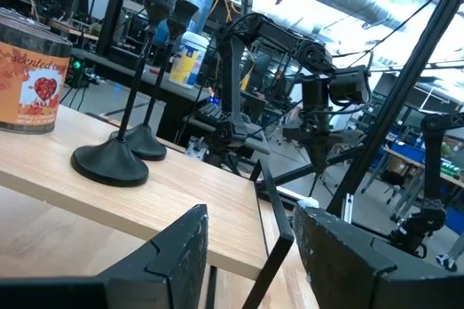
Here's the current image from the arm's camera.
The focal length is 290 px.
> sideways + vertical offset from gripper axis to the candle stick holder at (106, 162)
left 0.111 m, then down 0.030 m
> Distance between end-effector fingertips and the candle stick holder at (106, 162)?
0.179 m
